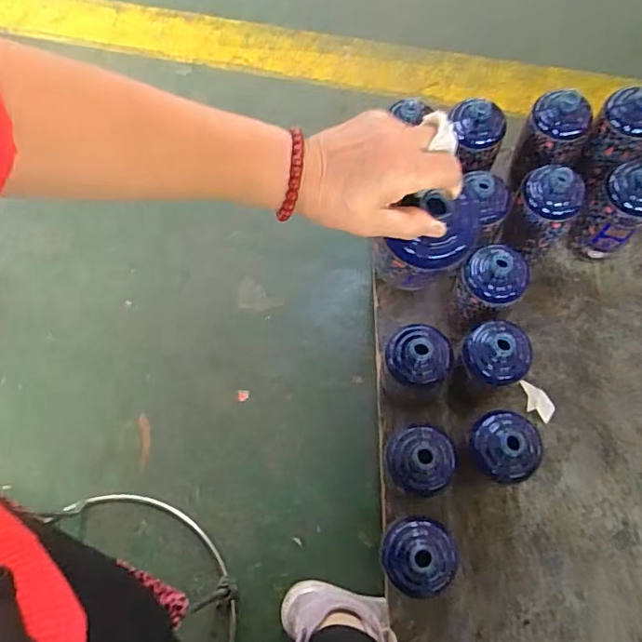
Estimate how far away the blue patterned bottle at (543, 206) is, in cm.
77.1
